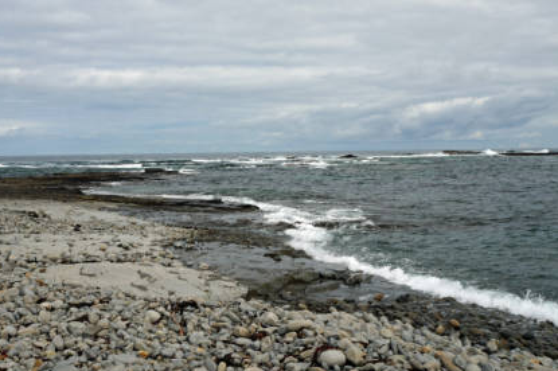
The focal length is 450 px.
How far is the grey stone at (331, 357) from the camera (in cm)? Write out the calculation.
Edge pixels: (317, 358), (346, 358)
Physical span ≈ 35.1 cm
Span in pixels = 346 - 317 = 29 px
Distance from the camera = focal length × physical span / span in pixels = 450 × 35.1 / 29 = 544.7 cm
